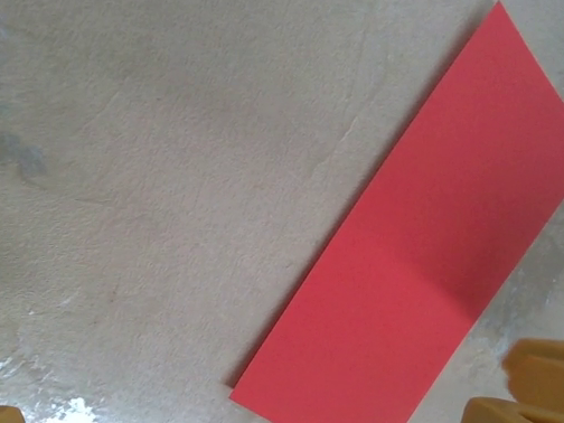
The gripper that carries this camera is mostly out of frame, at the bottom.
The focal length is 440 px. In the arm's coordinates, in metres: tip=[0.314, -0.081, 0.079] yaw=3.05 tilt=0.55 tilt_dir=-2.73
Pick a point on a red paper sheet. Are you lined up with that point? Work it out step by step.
Red paper sheet: pixel (494, 151)
Where the gripper would land: (149, 328)
Offset right in the picture ≈ 0.171 m
Offset up in the picture ≈ 0.064 m
Picture right, in the arm's axes = (cos(yaw), sin(yaw)) = (cos(3.05), sin(3.05)) = (-0.996, 0.091)
Picture up, in the arm's axes = (-sin(yaw), cos(yaw)) = (-0.091, -0.996)
Move = offset right · picture right + offset up · picture up = 0.171 · (-0.996, 0.091) + 0.064 · (-0.091, -0.996) = (-0.176, -0.048) m
New position = tip + move = (0.314, -0.081) + (-0.176, -0.048) = (0.138, -0.129) m
Length of the move = √((-0.176)² + (-0.048)²) = 0.182 m
Lined up (within 0.02 m)? 0.182 ≥ 0.02, so no
